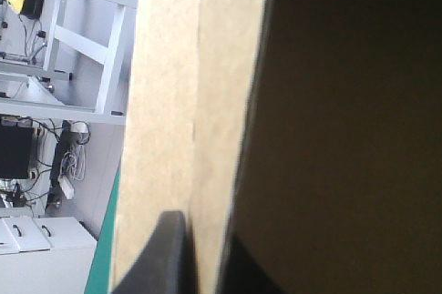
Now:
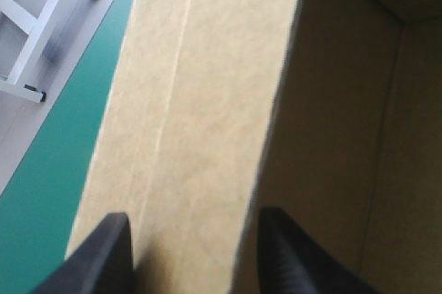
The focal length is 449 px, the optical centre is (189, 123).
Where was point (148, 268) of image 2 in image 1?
moved
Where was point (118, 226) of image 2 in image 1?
on the gripper
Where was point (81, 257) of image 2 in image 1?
on the gripper
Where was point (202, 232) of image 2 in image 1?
moved
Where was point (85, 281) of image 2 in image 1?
on the gripper
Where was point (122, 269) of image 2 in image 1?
on the gripper
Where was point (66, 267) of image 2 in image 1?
on the gripper
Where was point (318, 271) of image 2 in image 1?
on the gripper
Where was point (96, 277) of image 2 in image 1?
on the gripper
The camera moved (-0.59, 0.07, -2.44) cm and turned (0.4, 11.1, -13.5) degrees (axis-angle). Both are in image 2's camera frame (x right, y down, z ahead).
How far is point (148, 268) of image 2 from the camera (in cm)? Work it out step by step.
Match in image 1: it moved, so can't triangulate
Depth: about 11.3 cm
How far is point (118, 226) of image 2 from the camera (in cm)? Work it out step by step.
Match in image 1: it moves with the camera, so can't triangulate
Depth: about 10.6 cm
